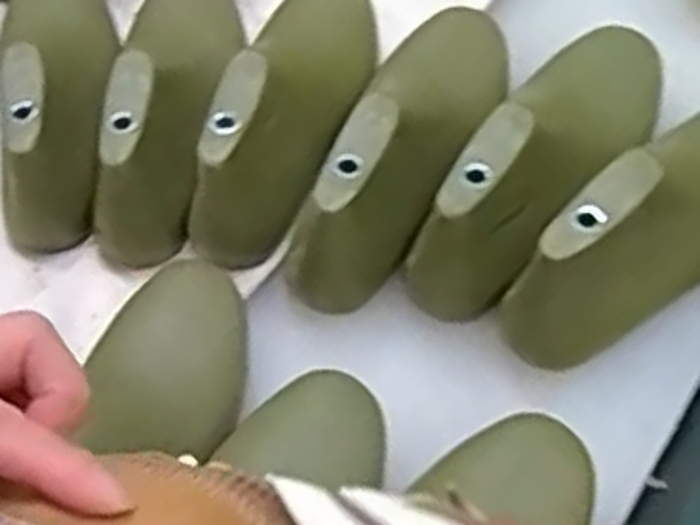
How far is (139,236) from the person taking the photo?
623 mm

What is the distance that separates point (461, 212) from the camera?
57.6 centimetres

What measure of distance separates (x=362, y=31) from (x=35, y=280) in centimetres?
26.6

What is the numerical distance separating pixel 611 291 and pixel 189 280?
0.219m

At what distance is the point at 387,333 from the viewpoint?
24.19 inches

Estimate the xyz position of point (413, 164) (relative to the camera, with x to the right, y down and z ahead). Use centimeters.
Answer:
(3.3, -5.3, 60.2)

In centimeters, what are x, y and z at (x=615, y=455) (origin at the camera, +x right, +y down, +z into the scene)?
(13.3, 9.8, 58.0)

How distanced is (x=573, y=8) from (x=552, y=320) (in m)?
0.292

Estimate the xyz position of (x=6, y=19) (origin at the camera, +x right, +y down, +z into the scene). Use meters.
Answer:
(-0.238, -0.169, 0.749)

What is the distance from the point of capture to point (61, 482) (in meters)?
0.269

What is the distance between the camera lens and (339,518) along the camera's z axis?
11.02 inches

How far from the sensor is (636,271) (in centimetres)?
59.1

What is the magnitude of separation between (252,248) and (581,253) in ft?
0.610

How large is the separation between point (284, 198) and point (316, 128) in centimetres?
5.0

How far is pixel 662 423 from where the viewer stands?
0.596 m

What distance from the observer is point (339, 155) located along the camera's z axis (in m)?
0.586

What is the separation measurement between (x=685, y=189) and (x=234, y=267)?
9.62 inches

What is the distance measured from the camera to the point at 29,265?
2.106 feet
